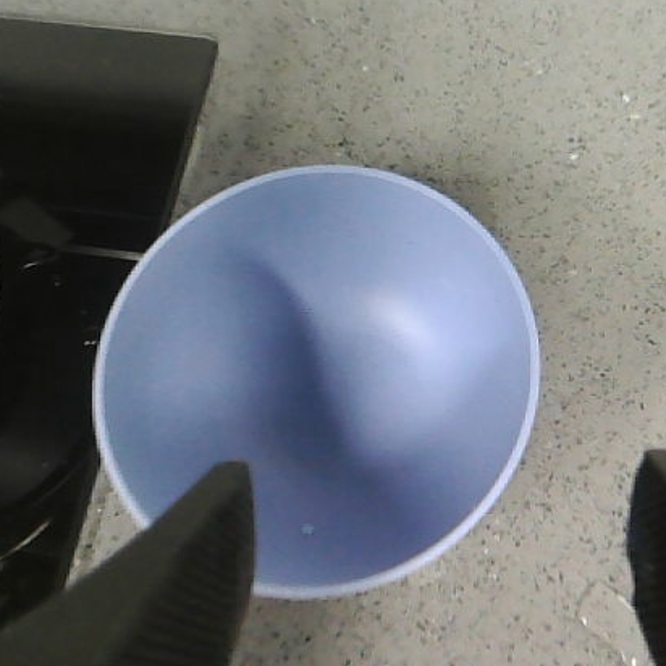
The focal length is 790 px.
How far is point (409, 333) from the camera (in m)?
0.328
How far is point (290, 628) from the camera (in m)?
0.307
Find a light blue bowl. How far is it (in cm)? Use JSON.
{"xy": [325, 330], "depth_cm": 33.5}
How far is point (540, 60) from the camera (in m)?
0.395
